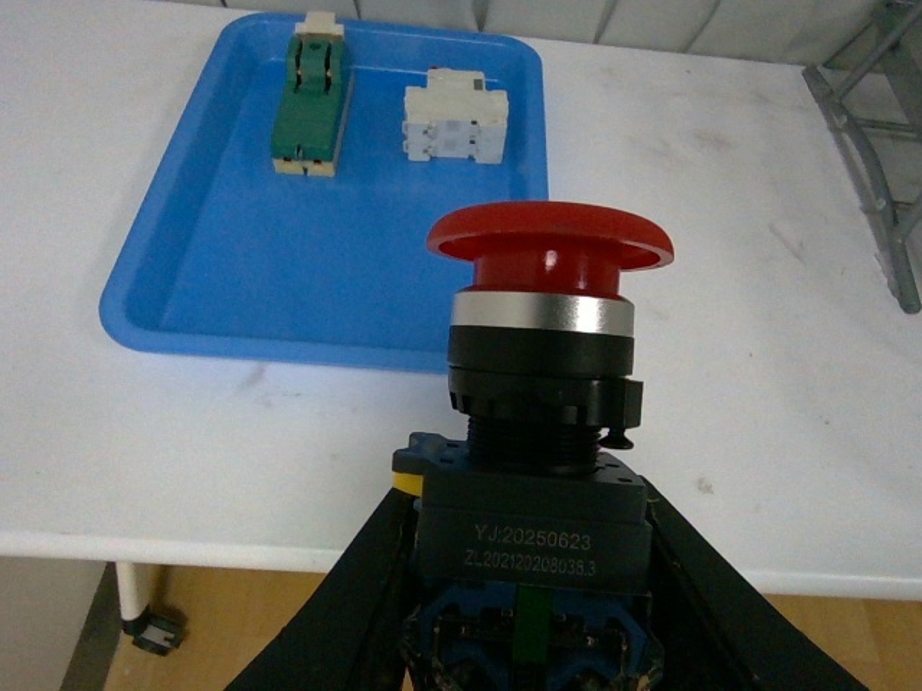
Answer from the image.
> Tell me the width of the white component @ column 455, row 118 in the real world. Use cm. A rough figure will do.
7 centimeters
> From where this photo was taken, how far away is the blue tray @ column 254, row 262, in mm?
384 millimeters
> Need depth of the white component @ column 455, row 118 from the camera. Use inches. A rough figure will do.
16 inches
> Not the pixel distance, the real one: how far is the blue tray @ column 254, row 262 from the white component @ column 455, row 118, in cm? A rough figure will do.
18 centimeters
